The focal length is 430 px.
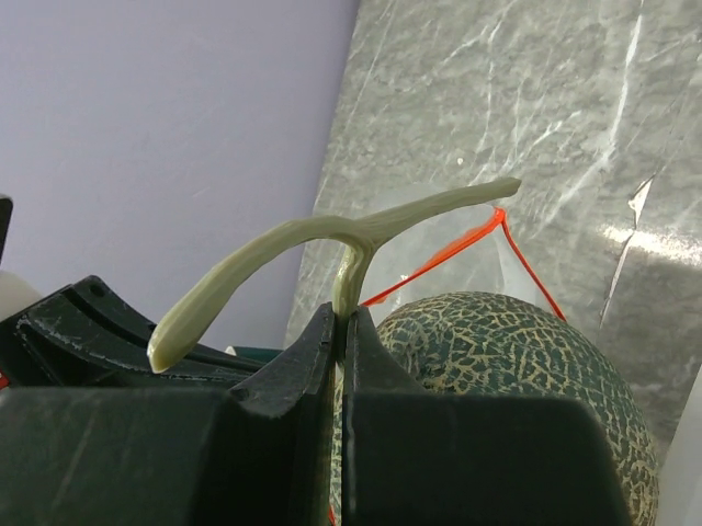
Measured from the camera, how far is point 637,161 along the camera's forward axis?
10.74 inches

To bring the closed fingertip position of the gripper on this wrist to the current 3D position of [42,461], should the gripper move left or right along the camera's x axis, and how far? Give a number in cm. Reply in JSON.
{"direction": "left", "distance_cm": 1.7}

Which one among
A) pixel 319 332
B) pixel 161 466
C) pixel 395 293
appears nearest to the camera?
pixel 161 466

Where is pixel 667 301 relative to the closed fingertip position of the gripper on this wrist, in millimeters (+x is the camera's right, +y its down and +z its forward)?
(185, 6, 99)

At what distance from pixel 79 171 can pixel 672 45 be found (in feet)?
2.16

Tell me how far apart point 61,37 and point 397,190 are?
1.539ft

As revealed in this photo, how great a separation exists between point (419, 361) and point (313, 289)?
0.55 m

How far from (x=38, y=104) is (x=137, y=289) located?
276 millimetres

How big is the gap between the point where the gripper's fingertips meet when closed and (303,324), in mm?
554

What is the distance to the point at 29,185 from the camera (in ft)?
1.84

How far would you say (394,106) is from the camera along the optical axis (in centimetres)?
53.5

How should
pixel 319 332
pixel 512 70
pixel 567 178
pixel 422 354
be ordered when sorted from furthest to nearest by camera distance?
pixel 512 70, pixel 567 178, pixel 422 354, pixel 319 332

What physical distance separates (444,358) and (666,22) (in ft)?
0.92

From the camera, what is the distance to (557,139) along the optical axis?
32.6 centimetres

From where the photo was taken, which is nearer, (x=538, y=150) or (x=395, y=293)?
(x=538, y=150)

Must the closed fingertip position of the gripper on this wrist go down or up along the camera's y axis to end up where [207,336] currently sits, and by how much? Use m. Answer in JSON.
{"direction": "down", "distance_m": 0.109}

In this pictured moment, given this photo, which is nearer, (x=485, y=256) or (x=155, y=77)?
(x=485, y=256)

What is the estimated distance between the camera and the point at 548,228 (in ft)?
1.06

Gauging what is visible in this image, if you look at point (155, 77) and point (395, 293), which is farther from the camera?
point (155, 77)

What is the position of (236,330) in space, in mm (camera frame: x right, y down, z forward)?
(-211, 119, 738)

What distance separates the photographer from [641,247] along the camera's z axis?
0.26 m

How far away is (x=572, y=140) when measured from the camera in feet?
1.04

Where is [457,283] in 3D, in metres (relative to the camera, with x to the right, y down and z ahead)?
(0.092, 0.021, 0.401)

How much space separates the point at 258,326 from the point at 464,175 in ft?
1.59

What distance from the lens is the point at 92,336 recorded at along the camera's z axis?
180 mm

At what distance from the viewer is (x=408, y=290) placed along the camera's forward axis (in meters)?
0.46

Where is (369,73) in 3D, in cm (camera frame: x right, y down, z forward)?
(1.4, -26.2, 60.3)
